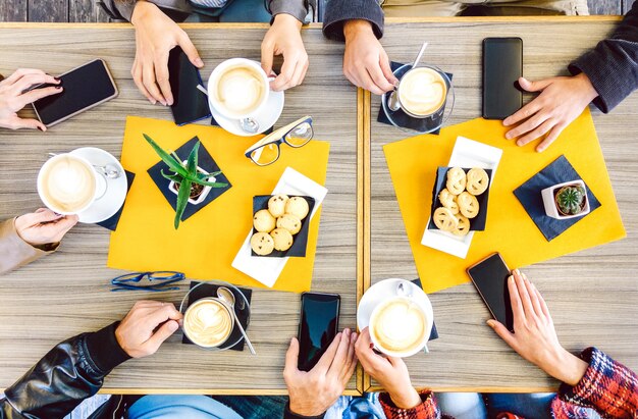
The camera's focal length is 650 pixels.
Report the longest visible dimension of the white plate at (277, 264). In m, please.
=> 0.209 meters
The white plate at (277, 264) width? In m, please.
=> 0.085 meters
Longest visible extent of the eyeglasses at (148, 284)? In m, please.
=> 0.135 meters
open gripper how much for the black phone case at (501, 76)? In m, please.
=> 0.071 meters
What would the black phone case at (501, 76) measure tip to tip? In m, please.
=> 0.148 meters
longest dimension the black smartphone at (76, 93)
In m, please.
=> 0.156 meters
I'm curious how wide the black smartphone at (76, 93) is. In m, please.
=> 0.077 meters
